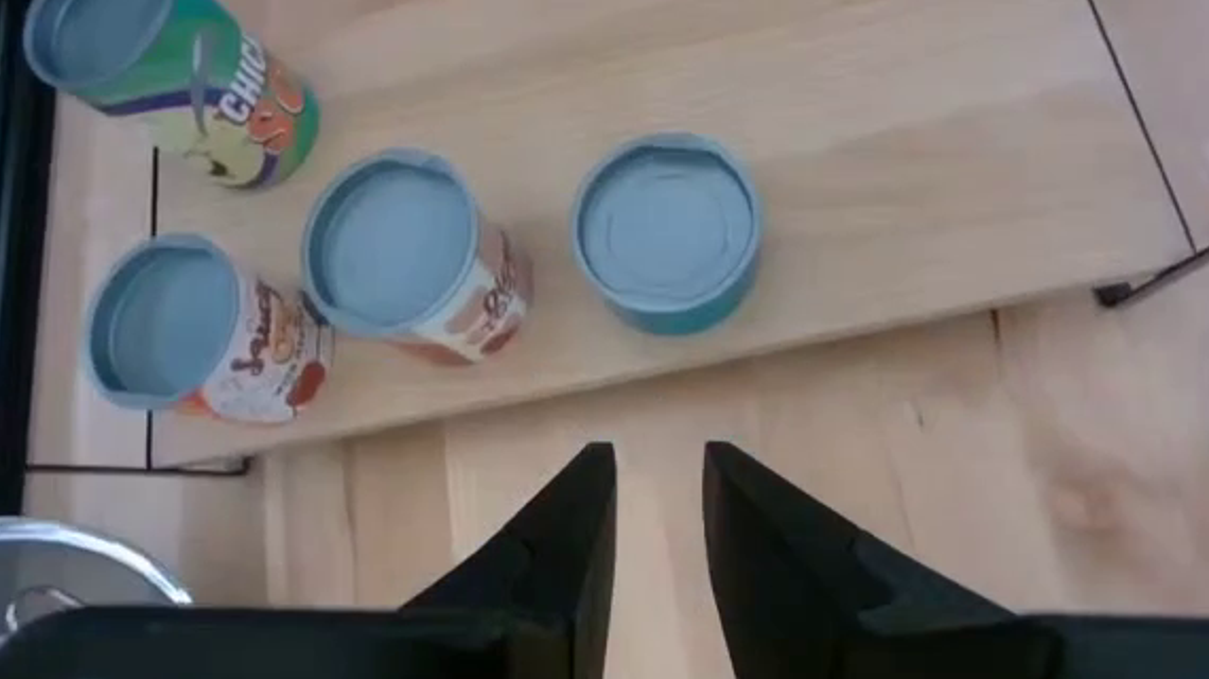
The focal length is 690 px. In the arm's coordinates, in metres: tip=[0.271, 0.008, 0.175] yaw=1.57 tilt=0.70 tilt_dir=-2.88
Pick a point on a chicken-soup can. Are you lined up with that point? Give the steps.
Chicken-soup can: pixel (134, 43)
Spot straight below the gripper: (717, 536)
Offset right in the image ≈ -0.186 m
Offset up in the image ≈ 0.164 m
Image right, in the arm's axes = (cos(yaw), sin(yaw)) = (cos(1.57), sin(1.57)) = (0.001, 1.000)
Image up, in the arm's axes = (-sin(yaw), cos(yaw)) = (-1.000, 0.001)
Move = offset right * image right + offset up * image up = -0.186 * (0.001, 1.000) + 0.164 * (-1.000, 0.001) = (-0.164, -0.186) m
Target = tip + move = (0.271, 0.008) + (-0.164, -0.186) = (0.107, -0.178) m
Distance to move = sqrt((-0.164)^2 + (-0.186)^2) = 0.248 m
Lined up (within 0.02 m)? 0.248 >= 0.02, so no
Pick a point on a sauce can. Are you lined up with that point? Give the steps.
Sauce can: pixel (418, 281)
Spot straight below the gripper: (717, 536)
Offset right in the image ≈ -0.085 m
Offset up in the image ≈ 0.076 m
Image right, in the arm's axes = (cos(yaw), sin(yaw)) = (cos(1.57), sin(1.57)) = (0.001, 1.000)
Image up, in the arm's axes = (-sin(yaw), cos(yaw)) = (-1.000, 0.001)
Move = offset right * image right + offset up * image up = -0.085 * (0.001, 1.000) + 0.076 * (-1.000, 0.001) = (-0.076, -0.085) m
Target = tip + move = (0.271, 0.008) + (-0.076, -0.085) = (0.195, -0.077) m
Distance to move = sqrt((-0.076)^2 + (-0.085)^2) = 0.114 m
Lined up (within 0.02 m)? 0.114 >= 0.02, so no
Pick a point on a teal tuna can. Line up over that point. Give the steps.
Teal tuna can: pixel (667, 215)
Spot straight below the gripper: (717, 536)
Offset right in the image ≈ -0.006 m
Offset up in the image ≈ 0.103 m
Image right, in the arm's axes = (cos(yaw), sin(yaw)) = (cos(1.57), sin(1.57)) = (0.001, 1.000)
Image up, in the arm's axes = (-sin(yaw), cos(yaw)) = (-1.000, 0.001)
Move = offset right * image right + offset up * image up = -0.006 * (0.001, 1.000) + 0.103 * (-1.000, 0.001) = (-0.103, -0.006) m
Target = tip + move = (0.271, 0.008) + (-0.103, -0.006) = (0.168, 0.002) m
Distance to move = sqrt((-0.103)^2 + (-0.006)^2) = 0.103 m
Already lined up (within 0.02 m)? 0.103 >= 0.02, so no
